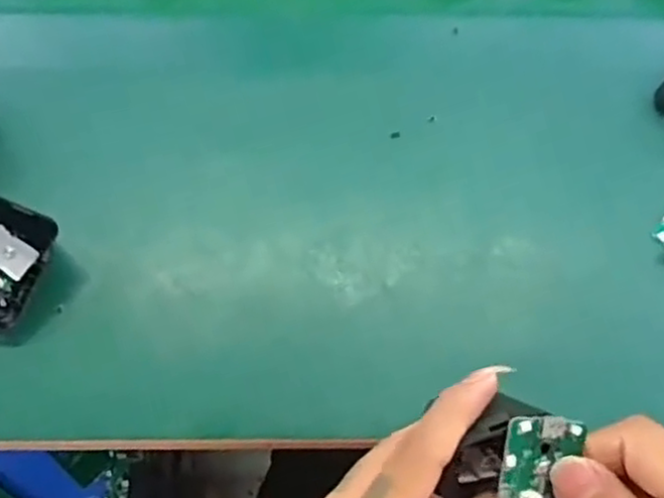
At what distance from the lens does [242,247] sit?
1.392 feet

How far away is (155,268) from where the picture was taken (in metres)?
0.417

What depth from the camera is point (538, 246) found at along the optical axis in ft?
1.421

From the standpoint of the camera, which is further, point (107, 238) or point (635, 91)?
point (635, 91)

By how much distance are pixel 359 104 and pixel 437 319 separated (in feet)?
0.518

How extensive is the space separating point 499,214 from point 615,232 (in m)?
0.074

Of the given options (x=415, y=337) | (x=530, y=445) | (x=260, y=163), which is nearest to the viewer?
(x=530, y=445)

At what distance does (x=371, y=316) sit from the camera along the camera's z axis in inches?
16.21

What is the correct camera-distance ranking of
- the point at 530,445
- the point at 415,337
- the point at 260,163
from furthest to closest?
the point at 260,163
the point at 415,337
the point at 530,445

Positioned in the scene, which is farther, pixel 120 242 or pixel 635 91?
pixel 635 91

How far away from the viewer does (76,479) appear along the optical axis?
0.563m

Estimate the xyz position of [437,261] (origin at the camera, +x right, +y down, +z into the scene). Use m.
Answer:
(0.064, 0.008, 0.425)

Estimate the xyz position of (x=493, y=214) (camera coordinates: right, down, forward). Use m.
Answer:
(0.100, -0.021, 0.441)

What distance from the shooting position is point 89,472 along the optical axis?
1.858 feet

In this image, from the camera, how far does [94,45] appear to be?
490mm

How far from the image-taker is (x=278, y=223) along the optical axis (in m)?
0.431

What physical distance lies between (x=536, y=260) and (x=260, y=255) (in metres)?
0.168

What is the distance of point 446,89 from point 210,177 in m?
0.171

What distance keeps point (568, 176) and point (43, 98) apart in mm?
343

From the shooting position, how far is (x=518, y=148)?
46.5cm

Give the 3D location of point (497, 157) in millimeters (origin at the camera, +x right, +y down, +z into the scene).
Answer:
(106, -58, 462)

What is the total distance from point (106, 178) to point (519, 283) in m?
0.263

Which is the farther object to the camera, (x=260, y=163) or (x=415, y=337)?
(x=260, y=163)
